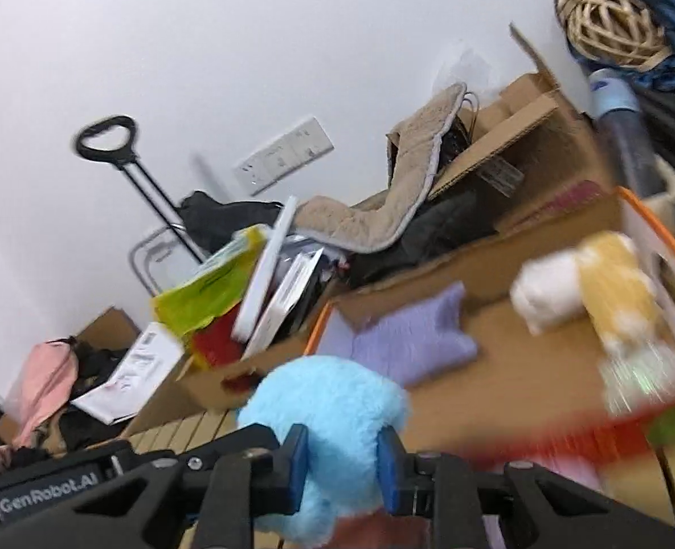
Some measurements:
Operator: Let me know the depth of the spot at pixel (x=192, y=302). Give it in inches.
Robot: 19.6 in.
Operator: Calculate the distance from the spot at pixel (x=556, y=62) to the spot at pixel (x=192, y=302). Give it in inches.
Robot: Best guess: 32.7 in.
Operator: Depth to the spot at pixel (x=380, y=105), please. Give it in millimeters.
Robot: 884 mm or so.
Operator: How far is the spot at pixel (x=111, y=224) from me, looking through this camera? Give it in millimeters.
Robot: It's about 1216 mm away.
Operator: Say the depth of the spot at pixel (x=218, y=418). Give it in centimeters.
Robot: 54.6 cm, roughly.
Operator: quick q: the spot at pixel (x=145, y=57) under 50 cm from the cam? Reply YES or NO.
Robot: NO
